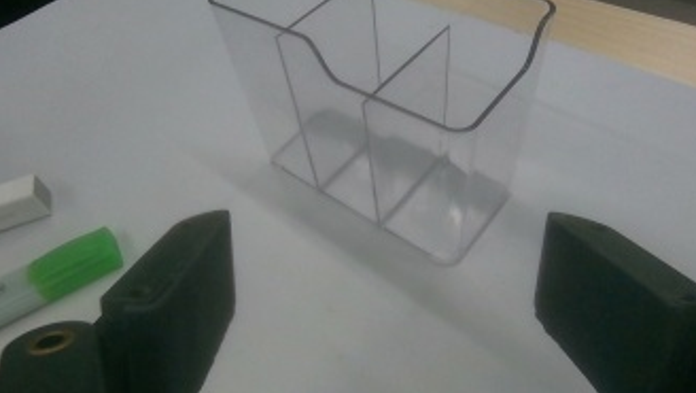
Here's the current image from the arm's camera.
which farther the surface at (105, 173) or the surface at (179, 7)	surface at (179, 7)
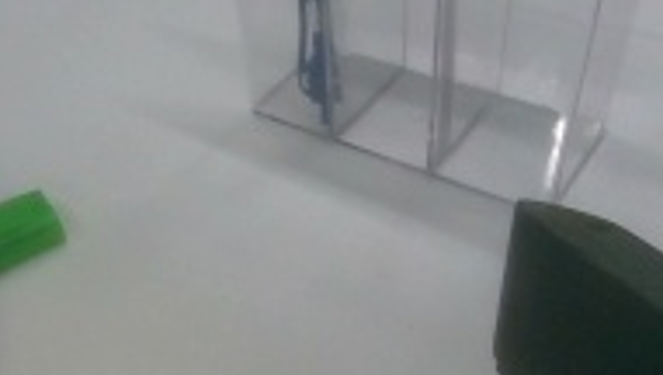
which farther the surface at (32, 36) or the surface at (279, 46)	surface at (32, 36)
